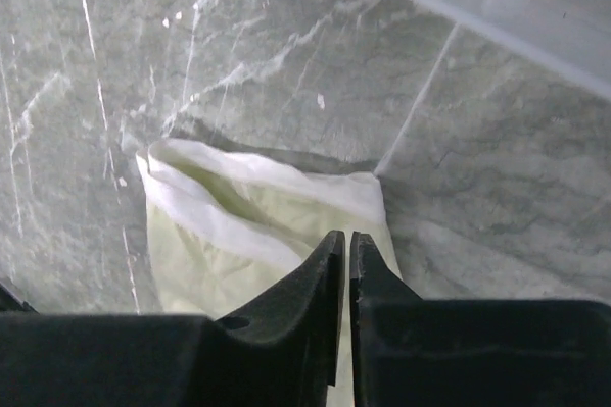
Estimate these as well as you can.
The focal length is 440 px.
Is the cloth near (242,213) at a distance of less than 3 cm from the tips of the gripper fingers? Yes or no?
no
